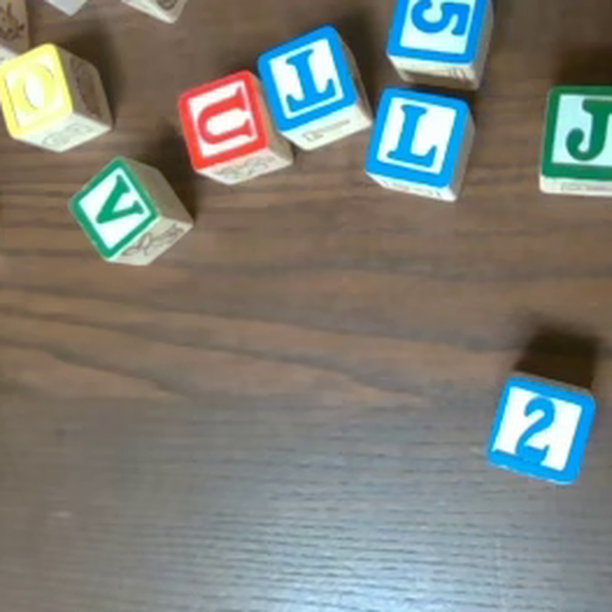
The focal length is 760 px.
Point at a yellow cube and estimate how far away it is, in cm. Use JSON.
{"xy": [50, 84], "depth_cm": 29.1}
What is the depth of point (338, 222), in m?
0.294
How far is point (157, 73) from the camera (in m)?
0.312
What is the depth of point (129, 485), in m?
0.323
